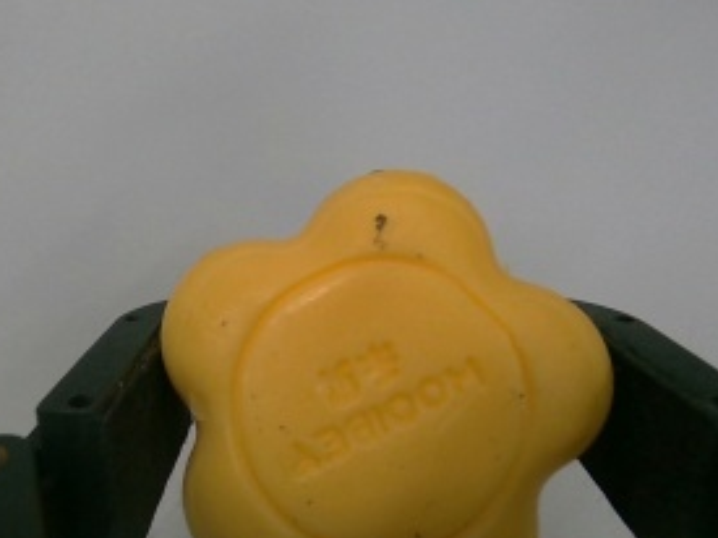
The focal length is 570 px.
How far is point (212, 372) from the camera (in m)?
0.070
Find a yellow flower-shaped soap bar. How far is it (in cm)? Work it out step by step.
Pixel: (392, 377)
Edge pixels: (184, 394), (609, 394)
Apparent span = 609 − 184 = 425 px
True span ≈ 5.5 cm
Depth = focal length × true span / apparent span = 570 × 5.5 / 425 = 7.4 cm
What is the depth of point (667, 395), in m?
0.072
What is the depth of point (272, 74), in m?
0.191
